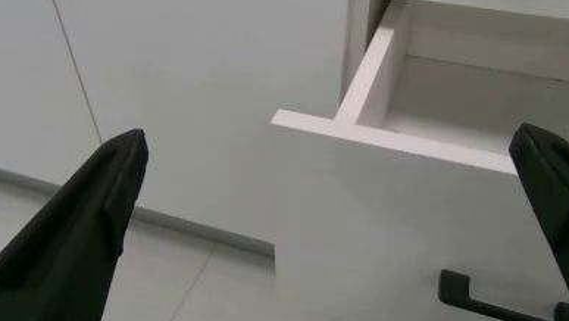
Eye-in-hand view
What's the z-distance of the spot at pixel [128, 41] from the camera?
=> ~62.7 cm
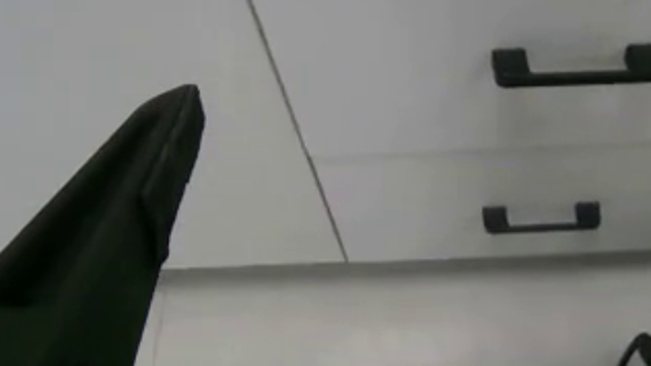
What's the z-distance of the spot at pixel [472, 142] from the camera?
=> ~47.9 cm
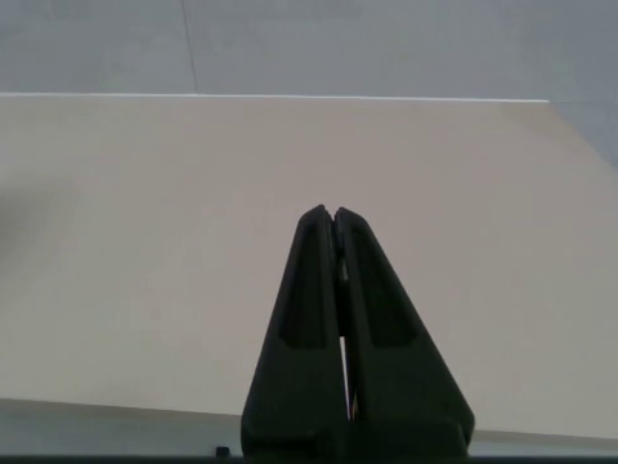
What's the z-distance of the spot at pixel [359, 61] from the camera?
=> ~68.3 cm
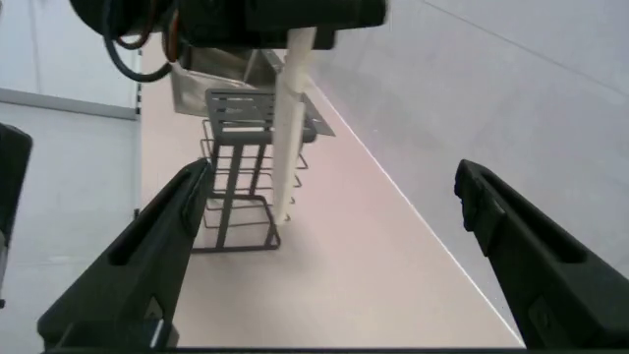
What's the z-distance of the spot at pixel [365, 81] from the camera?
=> ~101.4 cm
